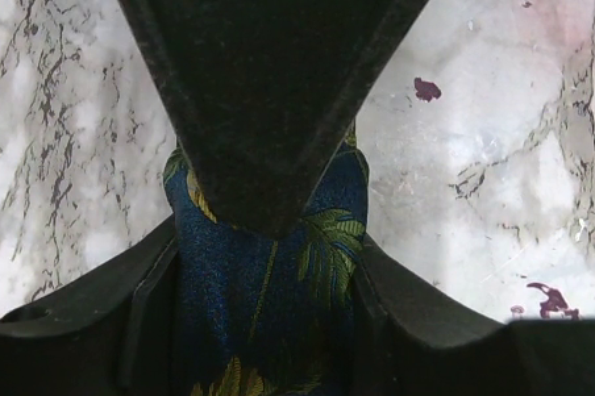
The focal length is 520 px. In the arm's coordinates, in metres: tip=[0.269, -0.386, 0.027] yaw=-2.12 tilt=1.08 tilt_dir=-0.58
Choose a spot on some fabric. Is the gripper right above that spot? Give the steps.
Fabric: at (263, 313)
Spot straight below the gripper: (269, 226)
Gap right in the picture: about -0.001 m
Gap up in the picture: about -0.022 m
Picture right, in the arm's axes = (cos(yaw), sin(yaw)) = (cos(-2.12), sin(-2.12)) = (-0.522, -0.853)
Picture up, in the arm's axes = (-sin(yaw), cos(yaw)) = (0.853, -0.522)
Move = gap right * picture right + gap up * picture up = -0.001 * (-0.522, -0.853) + (-0.022) * (0.853, -0.522) = (-0.018, 0.012) m
Goal = tip + move = (0.269, -0.386) + (-0.018, 0.012) = (0.251, -0.374) m
Length of the move = sqrt((-0.018)^2 + 0.012^2) = 0.022 m
Lined up (within 0.02 m)? 0.022 >= 0.02, so no
